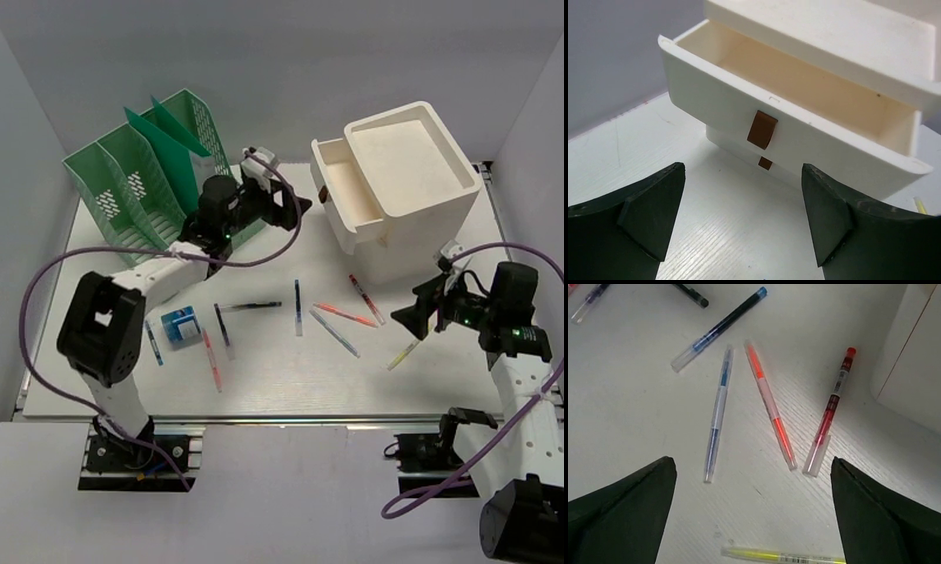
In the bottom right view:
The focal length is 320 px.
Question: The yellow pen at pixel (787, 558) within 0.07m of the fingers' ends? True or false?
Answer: false

